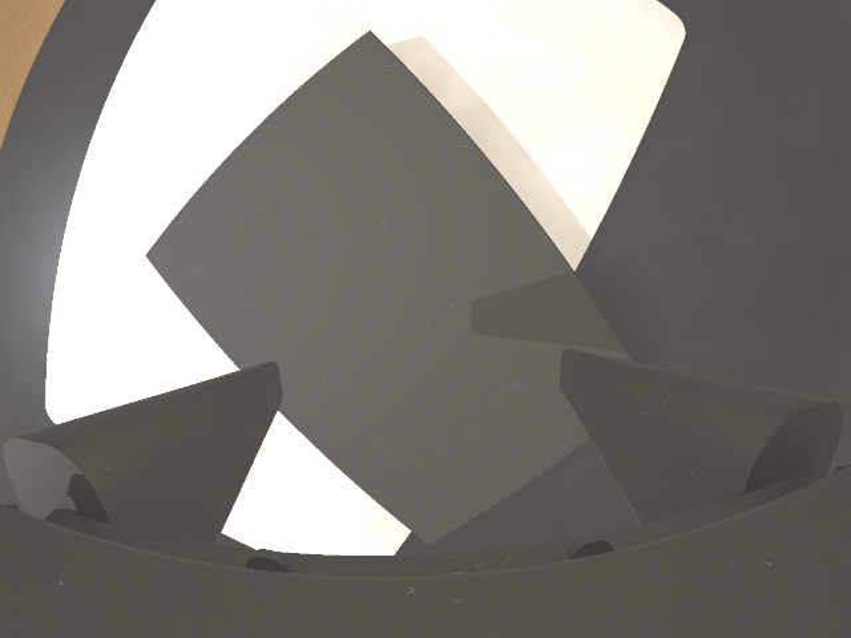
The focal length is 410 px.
[INFO] gripper move toward the box located at (390, 293): Left: 13 millimetres / up: 16 millimetres / forward: 65 millimetres
[INFO] the surface at (460, 180) lateral displacement from the gripper axis: Right: 19 millimetres
[INFO] Up or down in image to aim the jaws at the surface at (309, 489): Down
[INFO] depth of the surface at (309, 489): 244 millimetres
